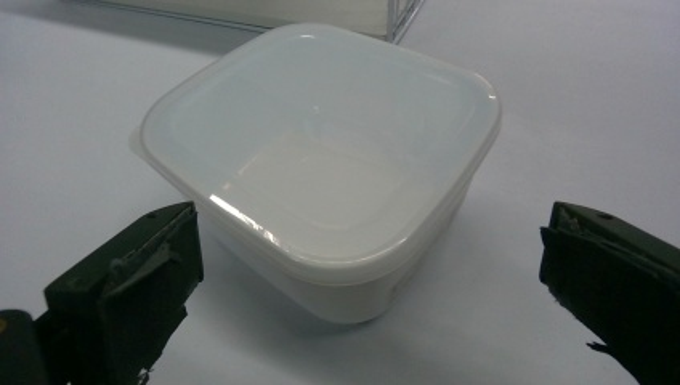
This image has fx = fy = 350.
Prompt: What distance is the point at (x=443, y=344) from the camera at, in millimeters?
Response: 144 millimetres

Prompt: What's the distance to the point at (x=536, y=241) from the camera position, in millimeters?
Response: 169 millimetres

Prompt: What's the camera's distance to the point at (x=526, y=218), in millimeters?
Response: 177 millimetres

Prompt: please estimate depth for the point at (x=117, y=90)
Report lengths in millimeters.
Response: 273 millimetres

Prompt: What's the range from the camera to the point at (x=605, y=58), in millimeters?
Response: 255 millimetres

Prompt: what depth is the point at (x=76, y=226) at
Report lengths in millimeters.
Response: 195 millimetres

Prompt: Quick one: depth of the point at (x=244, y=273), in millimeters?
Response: 171 millimetres

